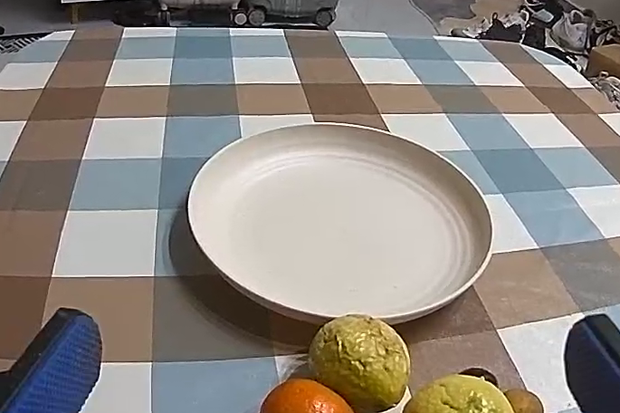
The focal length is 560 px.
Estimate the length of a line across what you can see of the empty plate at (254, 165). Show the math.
Real size ≈ 22.8 cm
Edge pixels: (188, 224), (492, 224)
Size in the image = 492 − 188 = 304 px
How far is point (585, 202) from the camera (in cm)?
49.8
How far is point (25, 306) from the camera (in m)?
0.32
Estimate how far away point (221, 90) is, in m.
0.61
